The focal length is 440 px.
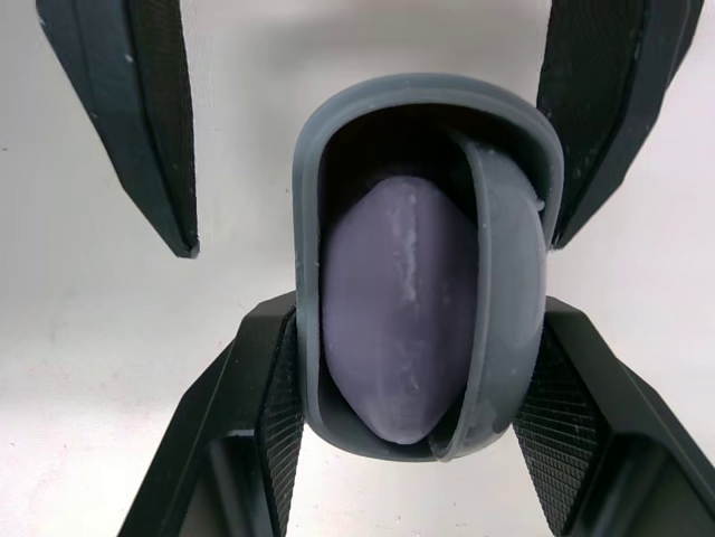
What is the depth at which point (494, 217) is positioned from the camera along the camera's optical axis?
0.059 metres

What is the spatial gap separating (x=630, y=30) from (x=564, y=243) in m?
0.034

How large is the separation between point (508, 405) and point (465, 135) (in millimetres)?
41

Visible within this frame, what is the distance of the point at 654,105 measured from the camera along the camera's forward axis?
0.071 metres

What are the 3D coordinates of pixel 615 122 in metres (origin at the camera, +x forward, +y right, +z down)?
(0.070, 0.041, -0.023)

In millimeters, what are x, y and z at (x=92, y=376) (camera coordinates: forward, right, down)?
(164, -102, 41)

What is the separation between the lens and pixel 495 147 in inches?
2.62

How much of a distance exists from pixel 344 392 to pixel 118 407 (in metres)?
0.135

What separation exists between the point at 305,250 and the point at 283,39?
0.372 feet

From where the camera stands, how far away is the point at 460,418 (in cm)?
6.4

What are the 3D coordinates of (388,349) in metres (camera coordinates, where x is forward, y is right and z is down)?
(0.061, 0.004, 0.011)

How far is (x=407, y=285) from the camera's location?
59mm

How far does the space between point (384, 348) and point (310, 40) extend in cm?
12.8

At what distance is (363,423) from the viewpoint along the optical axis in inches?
3.04

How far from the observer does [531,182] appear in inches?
2.80

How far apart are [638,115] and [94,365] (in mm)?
184

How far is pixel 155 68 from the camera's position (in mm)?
69

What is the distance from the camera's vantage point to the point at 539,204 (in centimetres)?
6.9
